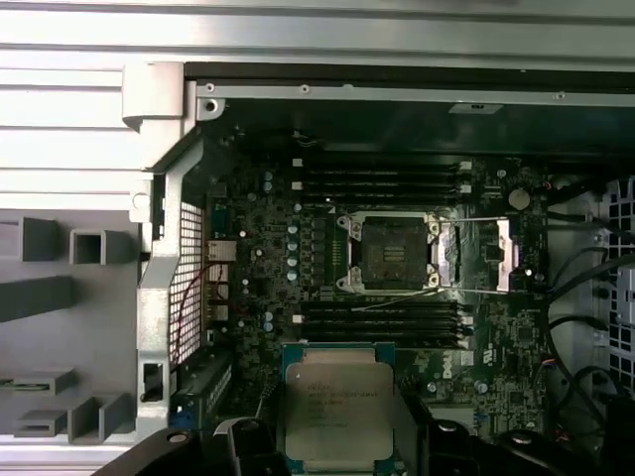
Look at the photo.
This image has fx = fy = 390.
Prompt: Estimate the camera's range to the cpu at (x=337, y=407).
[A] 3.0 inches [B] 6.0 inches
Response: [B] 6.0 inches

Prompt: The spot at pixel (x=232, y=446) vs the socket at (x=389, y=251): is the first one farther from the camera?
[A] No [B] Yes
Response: [A] No

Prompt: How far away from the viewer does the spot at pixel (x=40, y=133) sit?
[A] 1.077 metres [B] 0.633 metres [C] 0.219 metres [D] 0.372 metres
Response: [D] 0.372 metres

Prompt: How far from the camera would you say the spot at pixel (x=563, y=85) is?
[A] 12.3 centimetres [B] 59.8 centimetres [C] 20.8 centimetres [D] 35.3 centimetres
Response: [C] 20.8 centimetres

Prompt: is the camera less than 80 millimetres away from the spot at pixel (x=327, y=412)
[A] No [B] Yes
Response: [A] No

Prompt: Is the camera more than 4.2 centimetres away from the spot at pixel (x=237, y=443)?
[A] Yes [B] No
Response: [A] Yes

